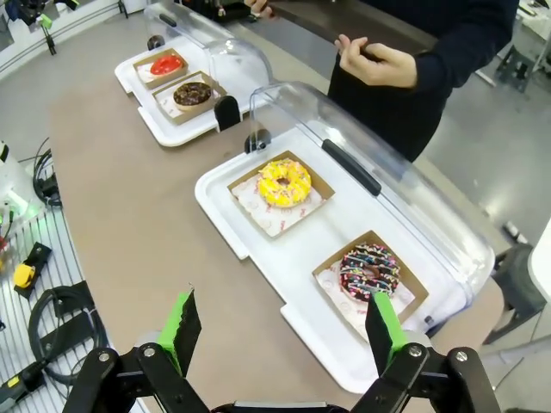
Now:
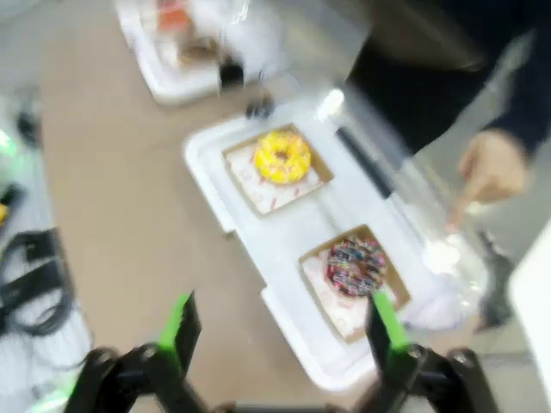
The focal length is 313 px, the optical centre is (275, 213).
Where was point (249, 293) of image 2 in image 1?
[269, 312]
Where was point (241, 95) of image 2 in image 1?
[238, 133]
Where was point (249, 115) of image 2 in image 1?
[247, 150]
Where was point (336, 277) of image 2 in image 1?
[350, 284]
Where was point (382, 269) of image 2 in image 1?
[395, 270]
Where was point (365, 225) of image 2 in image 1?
[371, 232]
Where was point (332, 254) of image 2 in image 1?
[344, 263]
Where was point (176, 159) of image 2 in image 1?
[187, 200]
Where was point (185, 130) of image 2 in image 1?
[191, 173]
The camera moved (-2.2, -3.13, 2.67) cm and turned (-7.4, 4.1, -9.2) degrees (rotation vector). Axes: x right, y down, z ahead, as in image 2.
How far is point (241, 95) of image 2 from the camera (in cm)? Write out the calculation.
Same point in image 1: (238, 133)
Lens distortion: too large to triangulate
Depth ≈ 59.3 cm
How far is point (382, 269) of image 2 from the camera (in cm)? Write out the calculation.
Same point in image 1: (395, 270)
Lens distortion: too large to triangulate
Depth ≈ 44.0 cm
